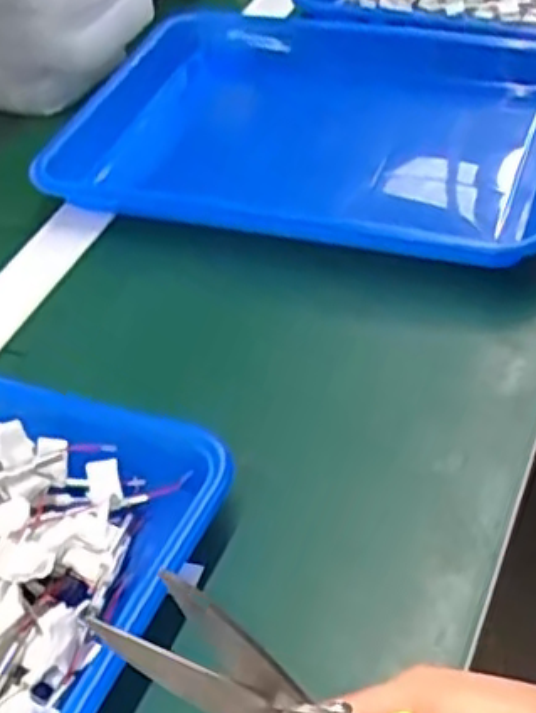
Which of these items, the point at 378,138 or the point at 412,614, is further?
the point at 378,138

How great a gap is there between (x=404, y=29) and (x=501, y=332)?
0.299 metres

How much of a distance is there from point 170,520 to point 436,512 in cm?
12.4

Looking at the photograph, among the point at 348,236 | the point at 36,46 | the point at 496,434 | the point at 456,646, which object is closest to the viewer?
the point at 456,646

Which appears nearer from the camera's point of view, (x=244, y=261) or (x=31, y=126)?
(x=244, y=261)

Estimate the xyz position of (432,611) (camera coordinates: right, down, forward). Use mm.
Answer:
(70, 108, 388)

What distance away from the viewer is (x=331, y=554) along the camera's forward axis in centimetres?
45.0

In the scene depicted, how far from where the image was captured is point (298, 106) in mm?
776

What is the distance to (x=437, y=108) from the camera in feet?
2.397

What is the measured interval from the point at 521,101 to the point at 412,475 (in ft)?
1.186

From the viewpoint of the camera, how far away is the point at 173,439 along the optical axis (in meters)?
0.446

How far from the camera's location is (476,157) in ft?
2.438

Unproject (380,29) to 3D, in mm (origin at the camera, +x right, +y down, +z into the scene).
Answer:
(84, -237, 723)

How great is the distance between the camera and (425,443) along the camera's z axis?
0.471 meters

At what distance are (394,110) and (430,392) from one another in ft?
1.033

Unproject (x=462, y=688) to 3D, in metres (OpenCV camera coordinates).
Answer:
(0.060, 0.102, 0.278)

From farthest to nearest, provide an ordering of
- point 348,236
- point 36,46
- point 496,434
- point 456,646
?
point 36,46 → point 348,236 → point 496,434 → point 456,646

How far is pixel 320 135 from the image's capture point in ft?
2.561

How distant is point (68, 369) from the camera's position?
0.717 m

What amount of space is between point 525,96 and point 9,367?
42.9cm

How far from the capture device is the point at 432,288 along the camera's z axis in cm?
58.0

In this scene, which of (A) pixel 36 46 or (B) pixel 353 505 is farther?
(A) pixel 36 46

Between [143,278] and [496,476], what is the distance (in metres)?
0.304
